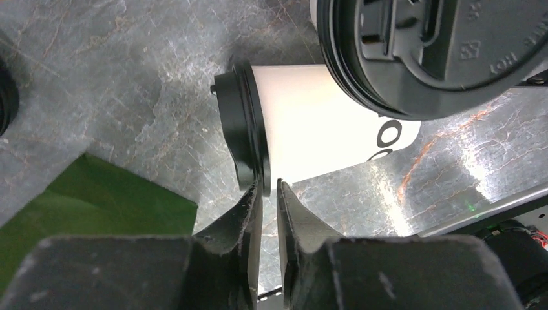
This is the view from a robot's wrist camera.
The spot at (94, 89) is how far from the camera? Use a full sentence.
In this image, the depth of the spot at (94, 89) is roughly 214 millimetres.

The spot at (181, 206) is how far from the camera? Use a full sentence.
In this image, the depth of the spot at (181, 206) is roughly 260 millimetres.

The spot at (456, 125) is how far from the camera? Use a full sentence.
In this image, the depth of the spot at (456, 125) is roughly 249 millimetres.

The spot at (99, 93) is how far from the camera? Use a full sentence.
In this image, the depth of the spot at (99, 93) is roughly 216 millimetres.

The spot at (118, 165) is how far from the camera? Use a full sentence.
In this image, the depth of the spot at (118, 165) is roughly 249 millimetres.

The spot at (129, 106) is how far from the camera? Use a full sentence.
In this image, the depth of the spot at (129, 106) is roughly 222 millimetres.

